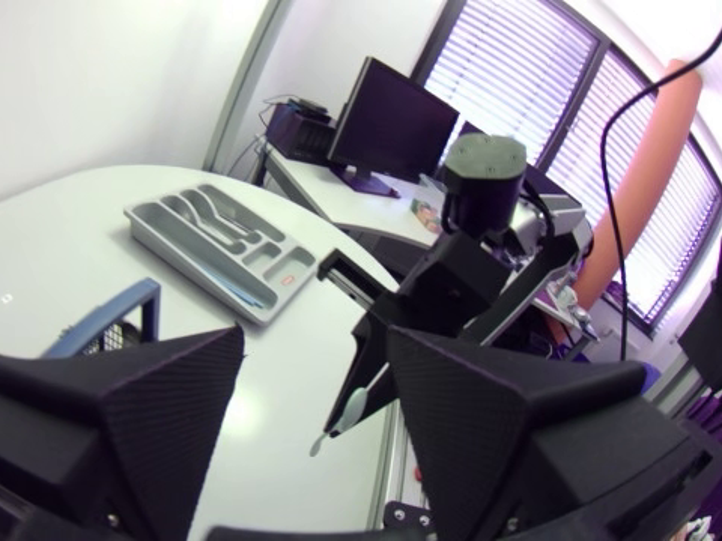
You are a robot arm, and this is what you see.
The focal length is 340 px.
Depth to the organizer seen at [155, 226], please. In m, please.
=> 0.539
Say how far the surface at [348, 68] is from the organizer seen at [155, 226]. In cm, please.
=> 147.0
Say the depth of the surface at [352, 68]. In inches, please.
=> 62.2
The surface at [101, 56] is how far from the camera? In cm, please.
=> 45.3
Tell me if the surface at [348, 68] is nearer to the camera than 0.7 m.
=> No
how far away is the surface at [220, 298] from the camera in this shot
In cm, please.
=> 52.0
